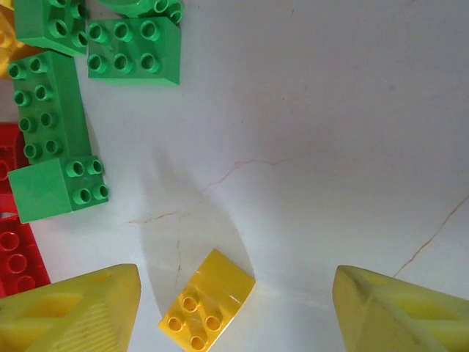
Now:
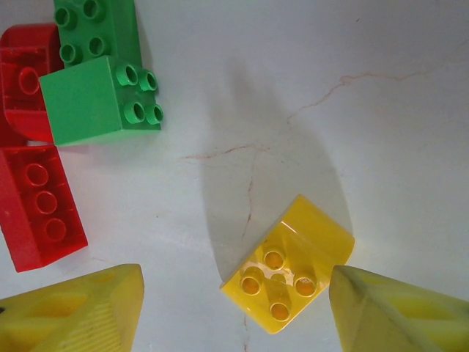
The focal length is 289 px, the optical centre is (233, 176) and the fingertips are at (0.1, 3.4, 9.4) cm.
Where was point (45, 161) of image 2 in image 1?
[17, 228]
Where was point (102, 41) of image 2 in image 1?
[56, 143]
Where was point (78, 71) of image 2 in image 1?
[36, 169]
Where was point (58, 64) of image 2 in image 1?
[23, 157]
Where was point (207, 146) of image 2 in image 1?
[143, 213]
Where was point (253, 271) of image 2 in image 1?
[177, 312]
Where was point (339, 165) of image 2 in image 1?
[240, 226]
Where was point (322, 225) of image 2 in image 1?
[229, 273]
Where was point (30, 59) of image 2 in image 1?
[1, 153]
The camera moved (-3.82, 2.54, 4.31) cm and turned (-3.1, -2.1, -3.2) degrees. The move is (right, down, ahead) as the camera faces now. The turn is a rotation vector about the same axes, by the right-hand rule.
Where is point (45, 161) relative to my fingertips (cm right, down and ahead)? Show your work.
Match in image 1: (17, 228)
Lens distortion: small
Without the rotation = (17, 228) rotated by (3.1, 2.1, 3.2) degrees = (32, 199)
Parallax in y = 199 − 161 = 38 px
Pixels from centre = 199 − 176 = 23 px
Depth = (focal length × move down − pixels from centre × move ahead) / parallax = (289 × 2.54 − 23 × 4.31) / 38 = (734.06 − 99.13) / 38 = 634.93 / 38 = 16.7 cm
Right of the camera ≈ -11.0 cm
Down from the camera ≈ -0.8 cm
From the fingertips = (right, down, depth) − fingertips = (-11.0, -0.8, 16.7) − (0.1, 3.4, 9.4) = (-11.1, -4.2, 7.3) cm
Between the fingers? no
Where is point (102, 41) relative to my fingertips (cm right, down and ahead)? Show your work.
Match in image 1: (56, 143)
Lens distortion: small
Without the rotation = (56, 143) rotated by (3.1, 2.1, 3.2) degrees = (71, 118)
Parallax in y = 118 − 41 = 77 px
Pixels from centre = 118 − 176 = -58 px
Depth = (focal length × move down − pixels from centre × move ahead) / parallax = (289 × 2.54 − (-58) × 4.31) / 77 = (734.06 − (-249.98)) / 77 = 984.04 / 77 = 12.8 cm
Right of the camera = (x − centre x) × depth / focal length = (102 − 233) × 12.8 / 289 = -5.8 cm
Down from the camera = (y − centre y) × depth / focal length = (41 − 176) × 12.8 / 289 = -6.0 cm
From the fingertips = (right, down, depth) − fingertips = (-5.8, -6.0, 12.8) − (0.1, 3.4, 9.4) = (-5.9, -9.4, 3.4) cm
Between the fingers? no
